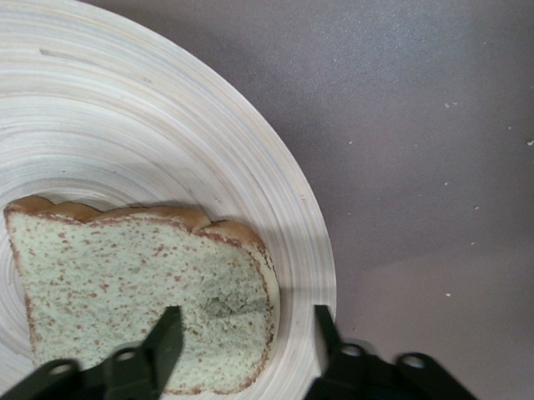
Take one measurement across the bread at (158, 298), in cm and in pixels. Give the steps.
Actual span: about 14.1 cm
Endpoints: (24, 288), (278, 308)
Span in the image = sqrt((278 - 24)^2 + (308 - 288)^2) = 255 px
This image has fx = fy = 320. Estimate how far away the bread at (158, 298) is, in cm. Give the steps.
Distance from the camera = focal length * actual span / span in the image = 320 * 14.1 / 255 = 17.7 cm
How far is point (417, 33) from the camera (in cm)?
17.5
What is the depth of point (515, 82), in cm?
18.3
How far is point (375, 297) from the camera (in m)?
0.220
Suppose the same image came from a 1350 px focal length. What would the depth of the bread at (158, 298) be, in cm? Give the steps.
Distance from the camera = focal length * actual span / span in the image = 1350 * 14.1 / 255 = 74.6 cm
